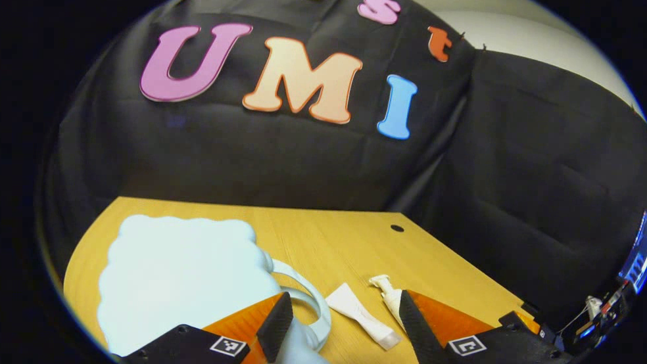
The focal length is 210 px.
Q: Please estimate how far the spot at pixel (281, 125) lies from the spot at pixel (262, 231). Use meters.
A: 0.337 m
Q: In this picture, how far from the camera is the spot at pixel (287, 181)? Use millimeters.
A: 656 mm
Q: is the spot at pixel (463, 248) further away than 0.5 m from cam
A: yes
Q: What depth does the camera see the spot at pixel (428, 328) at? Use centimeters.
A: 7.3 cm
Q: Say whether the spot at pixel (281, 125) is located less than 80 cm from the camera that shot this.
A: yes
